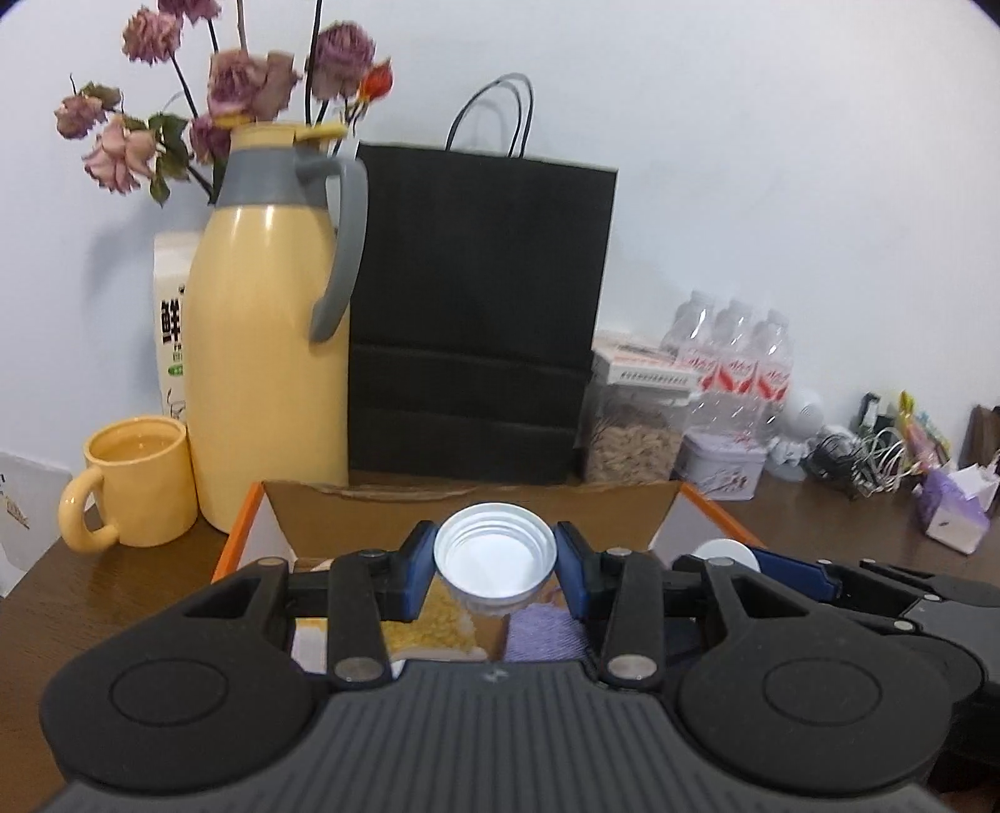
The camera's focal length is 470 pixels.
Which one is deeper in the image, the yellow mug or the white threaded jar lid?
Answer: the yellow mug
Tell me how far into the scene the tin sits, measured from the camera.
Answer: 480 millimeters
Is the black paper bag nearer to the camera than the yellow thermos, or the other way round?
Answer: the yellow thermos
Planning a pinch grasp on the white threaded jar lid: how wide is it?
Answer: 34 millimeters
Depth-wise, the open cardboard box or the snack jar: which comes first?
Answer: the open cardboard box
